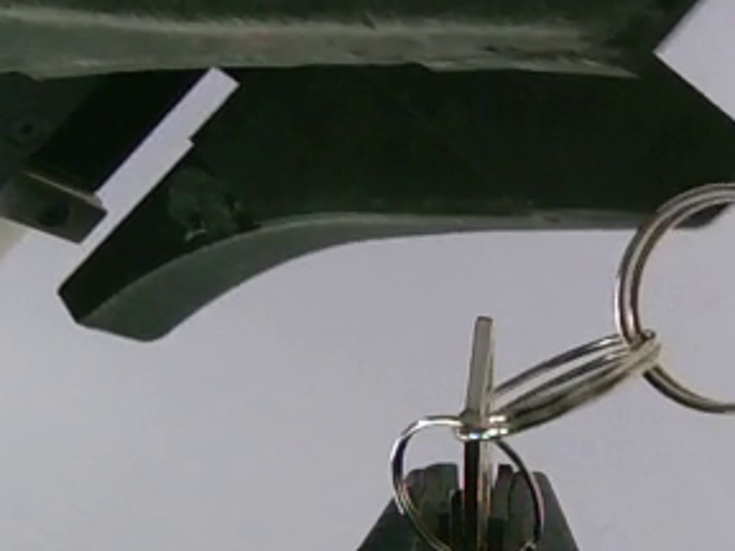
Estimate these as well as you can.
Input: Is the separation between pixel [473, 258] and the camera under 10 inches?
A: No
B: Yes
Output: A
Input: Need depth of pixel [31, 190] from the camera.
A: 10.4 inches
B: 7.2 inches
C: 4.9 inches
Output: B
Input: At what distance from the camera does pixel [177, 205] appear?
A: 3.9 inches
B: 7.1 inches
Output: B
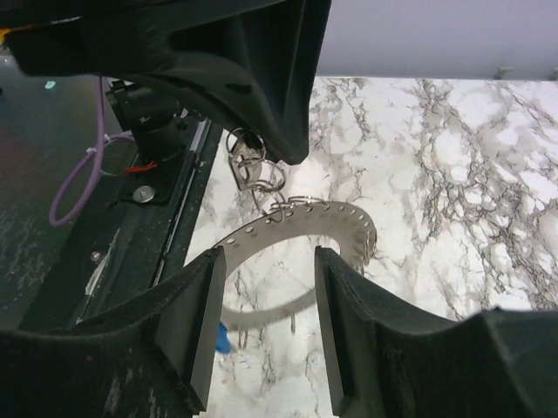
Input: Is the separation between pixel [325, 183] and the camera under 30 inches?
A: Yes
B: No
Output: A
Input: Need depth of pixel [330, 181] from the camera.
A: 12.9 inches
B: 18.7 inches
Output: B
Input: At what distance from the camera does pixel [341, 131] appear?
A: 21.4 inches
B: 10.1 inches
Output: A
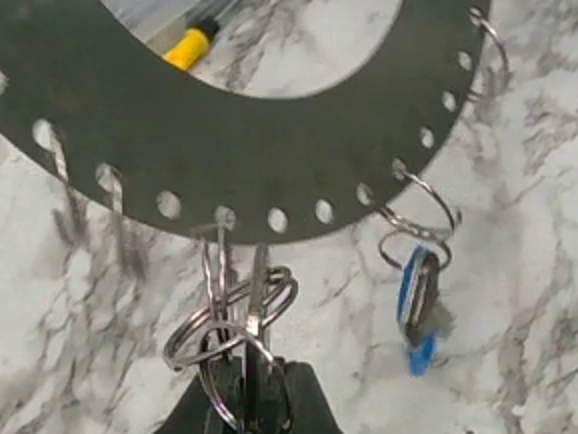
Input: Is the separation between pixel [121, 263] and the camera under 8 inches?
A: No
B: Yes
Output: A
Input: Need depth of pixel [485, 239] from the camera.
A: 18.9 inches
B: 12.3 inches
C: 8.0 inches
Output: A
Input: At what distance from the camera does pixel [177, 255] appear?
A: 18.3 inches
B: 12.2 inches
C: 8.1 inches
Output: A
